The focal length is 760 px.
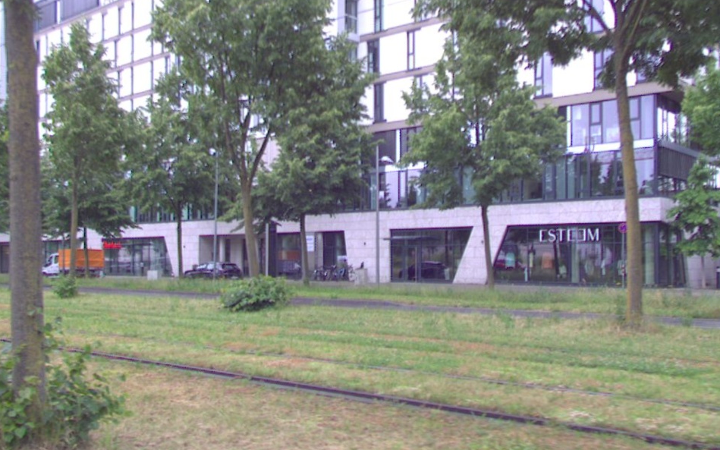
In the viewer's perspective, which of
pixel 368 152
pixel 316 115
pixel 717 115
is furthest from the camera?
pixel 368 152

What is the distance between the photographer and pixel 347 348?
12.4 metres

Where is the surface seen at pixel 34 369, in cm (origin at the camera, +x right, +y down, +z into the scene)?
(-436, 189, 1006)

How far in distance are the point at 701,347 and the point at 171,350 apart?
8.69 meters

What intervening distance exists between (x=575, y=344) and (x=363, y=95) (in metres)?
9.20

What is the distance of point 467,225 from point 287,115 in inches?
1078

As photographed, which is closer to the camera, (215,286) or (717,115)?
(717,115)

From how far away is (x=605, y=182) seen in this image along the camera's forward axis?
45.0m

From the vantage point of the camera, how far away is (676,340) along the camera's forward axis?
42.4ft

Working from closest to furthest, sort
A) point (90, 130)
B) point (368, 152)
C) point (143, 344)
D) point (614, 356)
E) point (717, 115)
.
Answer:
point (614, 356), point (143, 344), point (717, 115), point (90, 130), point (368, 152)

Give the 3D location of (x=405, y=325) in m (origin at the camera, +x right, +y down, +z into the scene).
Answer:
(1.01, 2.19, 16.90)

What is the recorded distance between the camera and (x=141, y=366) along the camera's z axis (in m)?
10.4

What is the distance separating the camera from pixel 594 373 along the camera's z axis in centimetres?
938

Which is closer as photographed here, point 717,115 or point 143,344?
point 143,344

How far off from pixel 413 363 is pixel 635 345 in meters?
4.69

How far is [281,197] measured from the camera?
33624mm

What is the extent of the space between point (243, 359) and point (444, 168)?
1914cm

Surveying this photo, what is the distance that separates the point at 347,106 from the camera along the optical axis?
65.7 ft

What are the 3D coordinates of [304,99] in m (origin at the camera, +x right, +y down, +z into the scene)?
(-1.43, -3.13, 19.58)

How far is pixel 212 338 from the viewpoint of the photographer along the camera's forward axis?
46.6 ft

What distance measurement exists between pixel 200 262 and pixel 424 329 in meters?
48.7

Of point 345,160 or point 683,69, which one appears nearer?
point 683,69

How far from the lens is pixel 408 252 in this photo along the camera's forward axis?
4828cm
